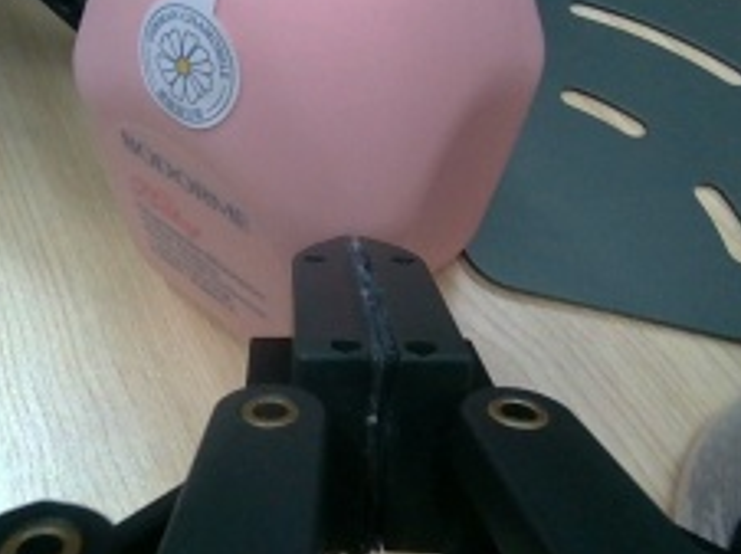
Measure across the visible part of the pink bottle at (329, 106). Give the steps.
Physical size ~ 8.1 cm
Edges: (90, 106), (526, 106)
Apparent size = 526 - 90 = 436 px
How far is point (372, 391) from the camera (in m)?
0.080
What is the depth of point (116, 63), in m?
0.131
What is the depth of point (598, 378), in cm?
16.1
